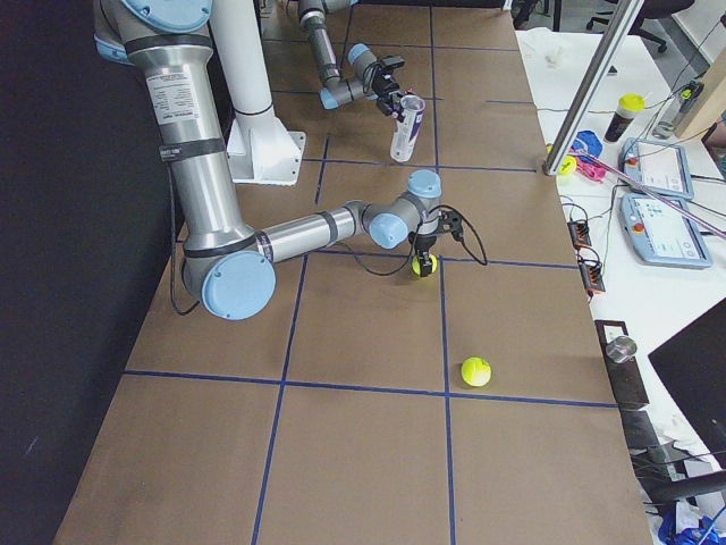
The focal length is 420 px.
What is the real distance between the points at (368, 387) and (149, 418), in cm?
51.6
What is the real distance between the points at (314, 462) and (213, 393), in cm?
29.4
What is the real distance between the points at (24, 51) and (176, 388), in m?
0.746
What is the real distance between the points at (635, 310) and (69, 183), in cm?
152.5
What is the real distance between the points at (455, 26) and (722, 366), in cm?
185.9
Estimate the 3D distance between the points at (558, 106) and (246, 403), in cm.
175.4
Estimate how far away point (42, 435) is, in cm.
90.5
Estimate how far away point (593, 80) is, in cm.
114.7
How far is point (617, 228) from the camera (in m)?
1.440
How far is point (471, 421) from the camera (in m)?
0.974
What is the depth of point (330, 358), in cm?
106.1
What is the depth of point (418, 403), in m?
0.996
